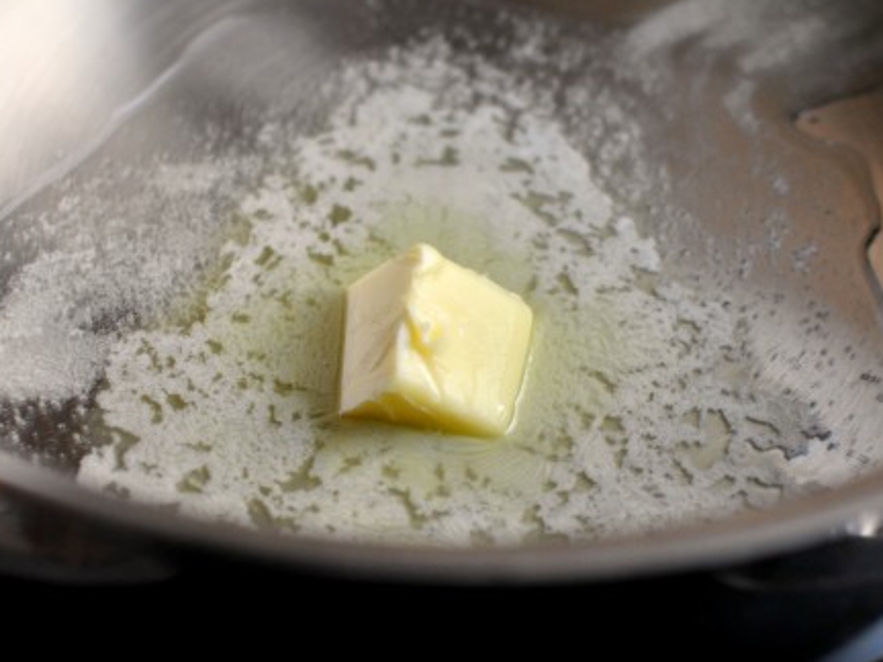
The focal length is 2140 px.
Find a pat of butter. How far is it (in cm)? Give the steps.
Pixel: (434, 346)
Endpoints: (346, 313), (522, 379)
Size in the image = sqrt((522 - 346)**2 + (379 - 313)**2) = 188 px
Actual size ~ 3.0 cm
Distance = focal length * actual size / size in the image = 2140 * 3.0 / 188 = 34.1 cm
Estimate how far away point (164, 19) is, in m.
0.419
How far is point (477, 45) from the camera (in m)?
0.419
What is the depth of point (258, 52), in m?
0.417
